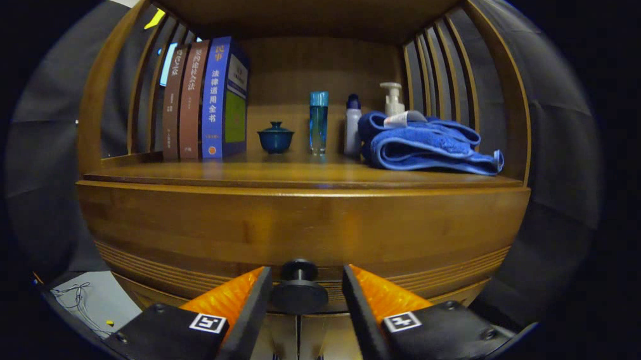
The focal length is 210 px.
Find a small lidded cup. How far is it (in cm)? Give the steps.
Pixel: (276, 138)
Opposite edges: (262, 149), (288, 129)
Size in the image = sqrt((288 - 262)^2 + (149 - 129)^2) = 33 px
Actual size ≈ 6.4 cm
Distance from the camera = focal length * actual size / size in the image = 210 * 6.4 / 33 = 40.7 cm
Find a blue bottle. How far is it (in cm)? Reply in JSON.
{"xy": [318, 122], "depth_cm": 38.7}
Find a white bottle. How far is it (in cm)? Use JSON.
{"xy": [351, 126], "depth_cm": 37.5}
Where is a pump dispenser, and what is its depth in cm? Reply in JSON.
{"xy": [392, 99], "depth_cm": 38.2}
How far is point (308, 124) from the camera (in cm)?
47.0
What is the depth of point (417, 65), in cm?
39.3
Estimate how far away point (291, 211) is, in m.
0.127
